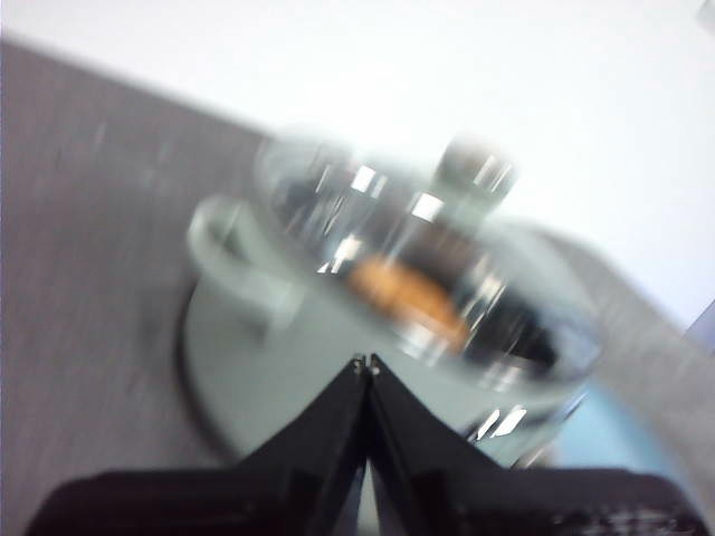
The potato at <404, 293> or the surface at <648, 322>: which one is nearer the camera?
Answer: potato at <404, 293>
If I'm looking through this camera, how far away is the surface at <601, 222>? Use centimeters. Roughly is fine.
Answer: 114
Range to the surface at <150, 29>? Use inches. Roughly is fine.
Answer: 26
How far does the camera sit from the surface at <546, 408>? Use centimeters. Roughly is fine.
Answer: 27
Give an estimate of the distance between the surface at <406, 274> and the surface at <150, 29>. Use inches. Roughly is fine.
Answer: 21
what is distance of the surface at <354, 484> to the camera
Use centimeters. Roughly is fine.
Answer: 11
